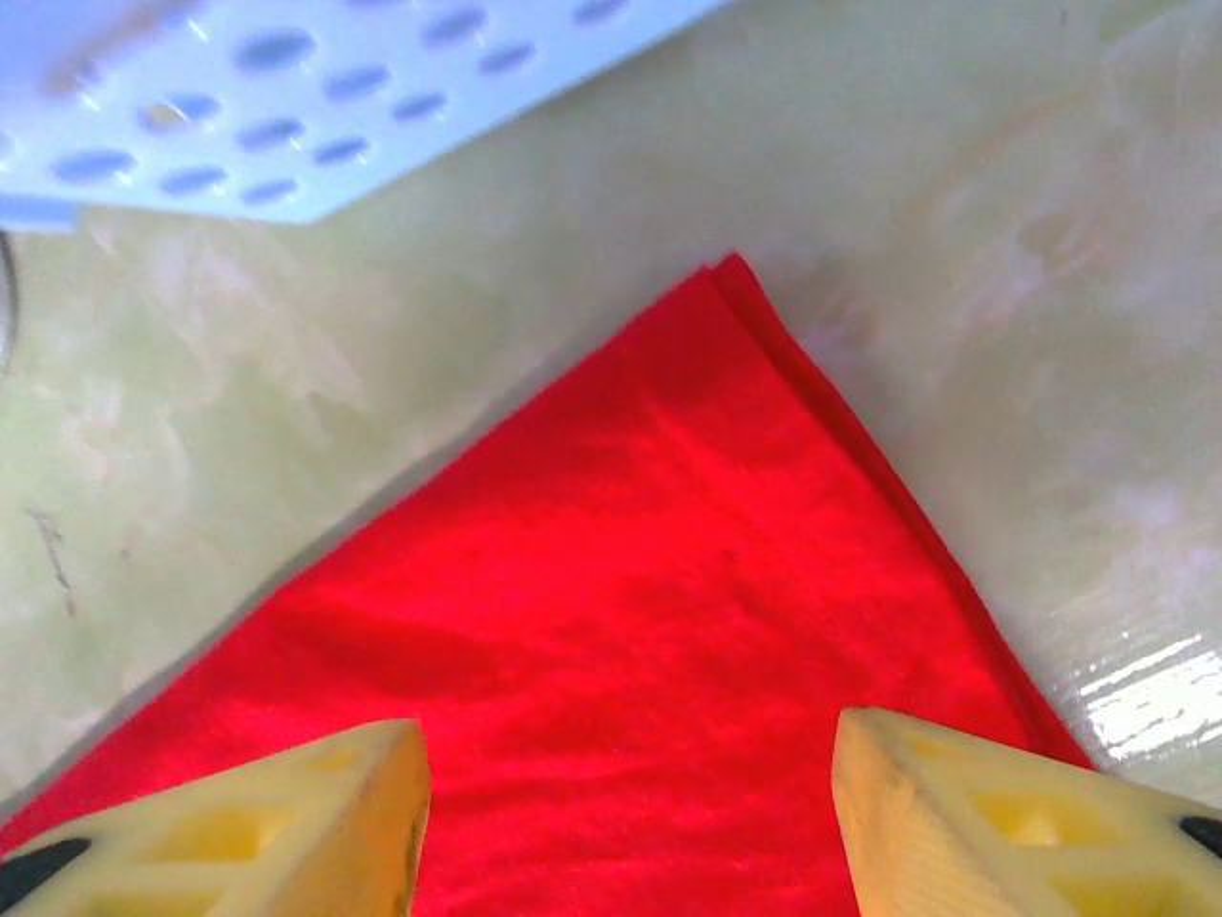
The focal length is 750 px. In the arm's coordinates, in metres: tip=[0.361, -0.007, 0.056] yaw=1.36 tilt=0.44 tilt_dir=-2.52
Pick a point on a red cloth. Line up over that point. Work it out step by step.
Red cloth: pixel (631, 612)
Where the gripper would land: (706, 630)
Gap right in the image ~ -0.014 m
Gap up in the image ~ 0.002 m
Image right, in the arm's axes = (cos(yaw), sin(yaw)) = (cos(1.36), sin(1.36)) = (0.209, 0.978)
Image up, in the arm's axes = (-sin(yaw), cos(yaw)) = (-0.978, 0.209)
Move = gap right * image right + gap up * image up = -0.014 * (0.209, 0.978) + 0.002 * (-0.978, 0.209) = (-0.005, -0.013) m
Goal = tip + move = (0.361, -0.007) + (-0.005, -0.013) = (0.356, -0.020) m
Distance to move = sqrt((-0.005)**2 + (-0.013)**2) = 0.014 m
Lined up before the move (within 0.02 m)? 0.014 < 0.02, so yes
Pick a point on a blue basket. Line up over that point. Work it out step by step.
Blue basket: pixel (256, 109)
Where the gripper would land: (706, 630)
Gap right in the image ~ -0.043 m
Gap up in the image ~ 0.080 m
Image right, in the arm's axes = (cos(yaw), sin(yaw)) = (cos(1.36), sin(1.36)) = (0.209, 0.978)
Image up, in the arm's axes = (-sin(yaw), cos(yaw)) = (-0.978, 0.209)
Move = gap right * image right + gap up * image up = -0.043 * (0.209, 0.978) + 0.080 * (-0.978, 0.209) = (-0.087, -0.025) m
Goal = tip + move = (0.361, -0.007) + (-0.087, -0.025) = (0.274, -0.032) m
Distance to move = sqrt((-0.087)**2 + (-0.025)**2) = 0.091 m
Lined up before the move (within 0.02 m)? 0.091 >= 0.02, so no
